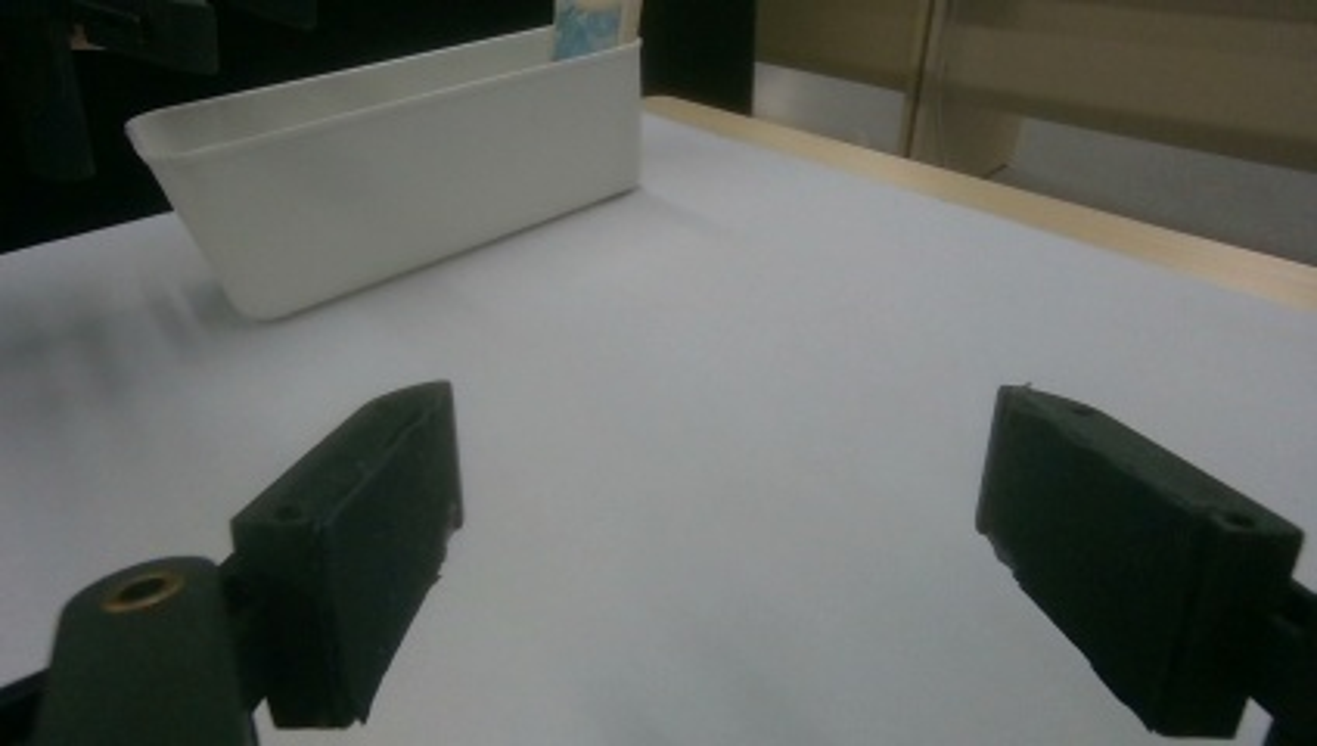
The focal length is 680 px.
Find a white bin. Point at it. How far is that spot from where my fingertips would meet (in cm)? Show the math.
Where the fingertips would meet: pixel (710, 412), depth ≈ 11.2 cm
White bin: pixel (346, 175), depth ≈ 34.2 cm
Forward = object depth − fingertip depth = 34.2 − 11.2 = 23.0 cm
Right of the fingertips ≈ -16.7 cm
Down from the fingertips ≈ -10.7 cm
Total distance = √(forward² + right² + down²) = √(23.0² + (-16.7)² + (-10.7)²) = 30.4 cm
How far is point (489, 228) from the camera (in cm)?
40.6
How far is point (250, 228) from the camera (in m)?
0.328
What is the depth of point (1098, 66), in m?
1.411
